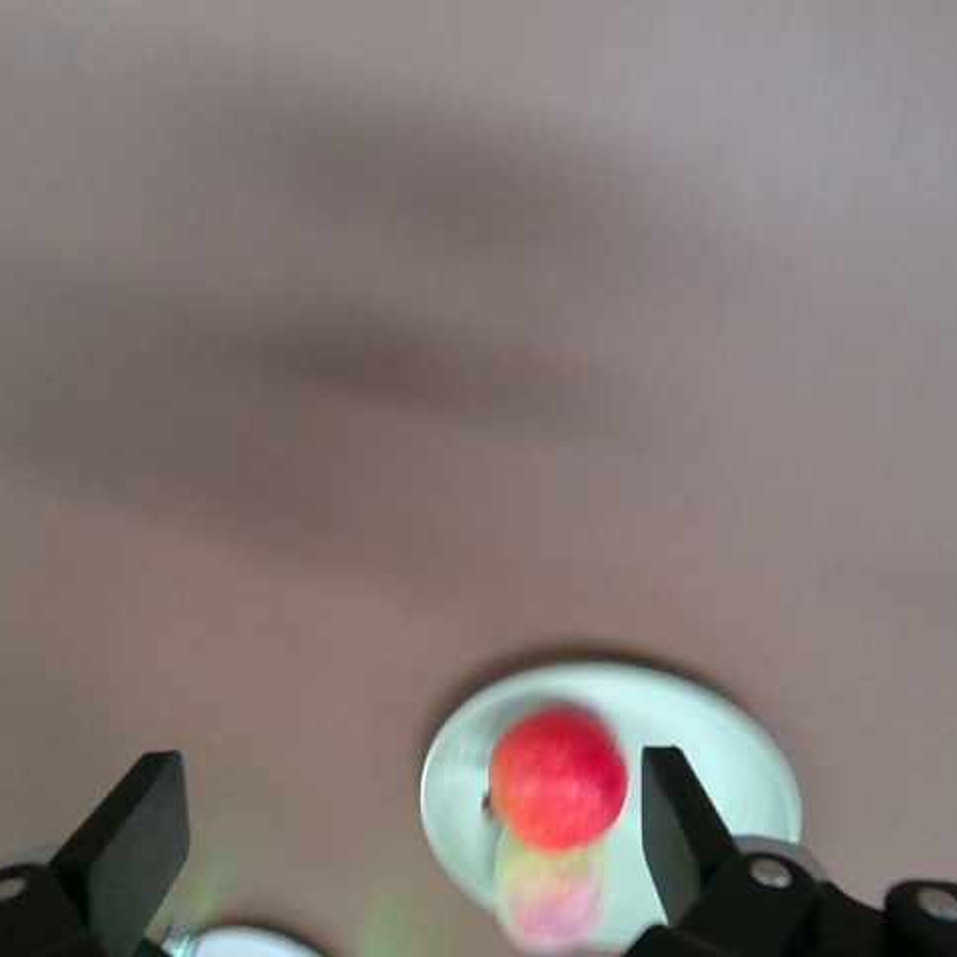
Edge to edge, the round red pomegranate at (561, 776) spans 7.6 cm.
